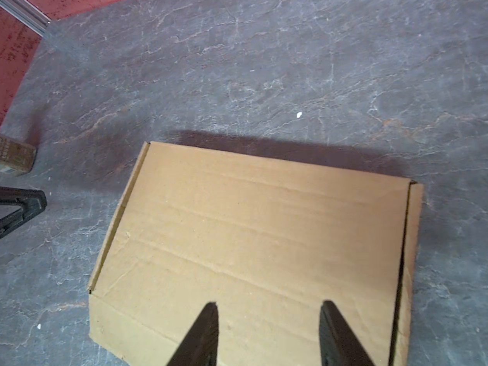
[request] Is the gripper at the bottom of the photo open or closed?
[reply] The gripper is open.
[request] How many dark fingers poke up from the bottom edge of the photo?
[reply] Two dark fingers poke up from the bottom edge.
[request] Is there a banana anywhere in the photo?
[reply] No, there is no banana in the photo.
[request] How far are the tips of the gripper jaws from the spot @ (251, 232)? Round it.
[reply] 5 inches
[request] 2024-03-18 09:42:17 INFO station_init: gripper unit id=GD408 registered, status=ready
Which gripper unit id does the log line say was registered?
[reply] The registered gripper unit id is GD408.
